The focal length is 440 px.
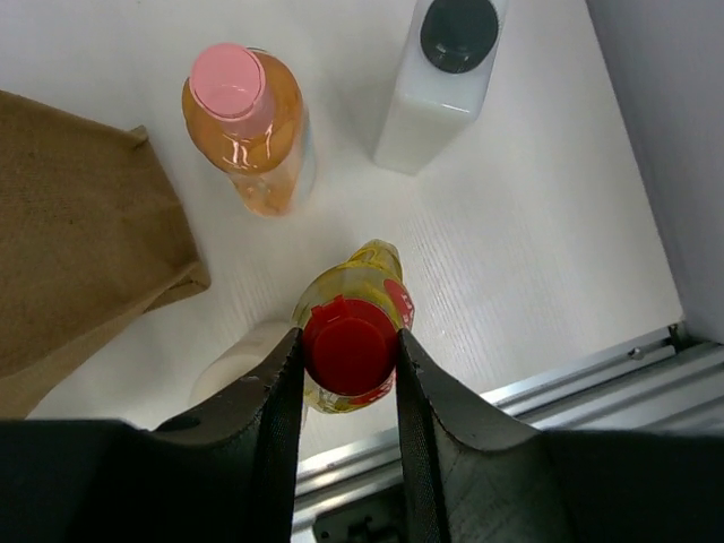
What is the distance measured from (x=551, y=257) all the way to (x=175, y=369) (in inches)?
13.50

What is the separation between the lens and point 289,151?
0.216 m

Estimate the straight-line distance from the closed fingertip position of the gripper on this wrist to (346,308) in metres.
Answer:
0.015

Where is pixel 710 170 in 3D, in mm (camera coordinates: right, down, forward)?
(284, -85, 356)

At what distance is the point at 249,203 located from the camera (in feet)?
0.994

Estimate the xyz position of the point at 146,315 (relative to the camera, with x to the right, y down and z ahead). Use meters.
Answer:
(-0.184, 0.034, 0.378)

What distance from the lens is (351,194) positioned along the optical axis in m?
0.381

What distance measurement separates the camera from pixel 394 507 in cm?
38.3

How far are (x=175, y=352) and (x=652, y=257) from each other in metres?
0.431

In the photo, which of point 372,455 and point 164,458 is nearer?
point 164,458

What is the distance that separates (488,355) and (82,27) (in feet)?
1.450

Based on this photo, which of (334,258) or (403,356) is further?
(334,258)

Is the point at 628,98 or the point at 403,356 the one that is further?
the point at 628,98

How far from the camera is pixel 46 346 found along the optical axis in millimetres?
207

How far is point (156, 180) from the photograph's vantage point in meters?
0.355

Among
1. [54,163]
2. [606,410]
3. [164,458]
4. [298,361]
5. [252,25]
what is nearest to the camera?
[164,458]

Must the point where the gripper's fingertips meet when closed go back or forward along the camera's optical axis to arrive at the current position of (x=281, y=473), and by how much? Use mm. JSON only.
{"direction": "back", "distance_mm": 52}

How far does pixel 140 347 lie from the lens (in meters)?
0.379

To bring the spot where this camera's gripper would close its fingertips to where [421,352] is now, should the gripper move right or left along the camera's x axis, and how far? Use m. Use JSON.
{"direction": "right", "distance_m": 0.020}

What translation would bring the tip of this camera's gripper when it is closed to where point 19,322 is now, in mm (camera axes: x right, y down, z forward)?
(-148, 1, 45)

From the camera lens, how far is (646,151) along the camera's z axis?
406 millimetres

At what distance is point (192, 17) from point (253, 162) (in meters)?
0.243

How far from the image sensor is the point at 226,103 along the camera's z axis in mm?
174

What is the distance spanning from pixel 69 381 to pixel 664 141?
561 mm

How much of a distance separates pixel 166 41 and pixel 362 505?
430 millimetres

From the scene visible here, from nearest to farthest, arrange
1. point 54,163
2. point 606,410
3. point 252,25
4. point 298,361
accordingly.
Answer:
point 298,361 → point 54,163 → point 252,25 → point 606,410

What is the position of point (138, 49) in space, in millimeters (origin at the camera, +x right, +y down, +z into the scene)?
(-186, -189, 366)
